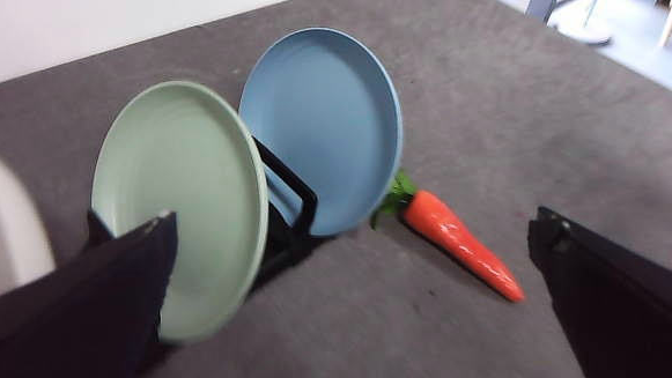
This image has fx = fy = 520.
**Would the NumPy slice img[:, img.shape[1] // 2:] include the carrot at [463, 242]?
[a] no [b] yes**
b

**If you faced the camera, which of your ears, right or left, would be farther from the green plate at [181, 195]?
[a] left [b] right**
a

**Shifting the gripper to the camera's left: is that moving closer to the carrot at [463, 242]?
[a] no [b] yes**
a

